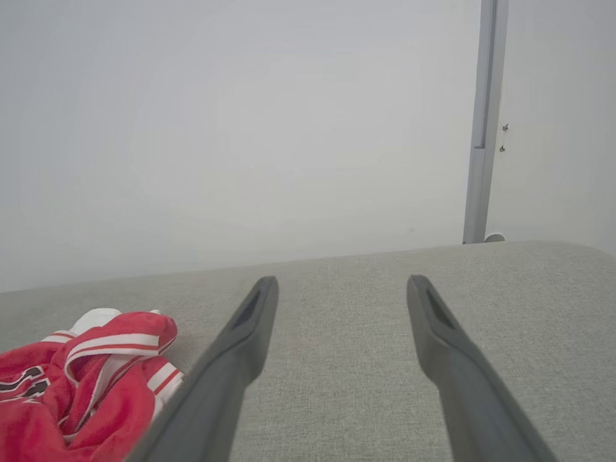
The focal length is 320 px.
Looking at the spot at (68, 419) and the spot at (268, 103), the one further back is the spot at (268, 103).
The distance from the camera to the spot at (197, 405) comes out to seven centimetres.
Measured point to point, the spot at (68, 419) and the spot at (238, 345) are twenty-three centimetres apart.
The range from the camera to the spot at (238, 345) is eight centimetres.
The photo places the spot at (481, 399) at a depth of six centimetres.
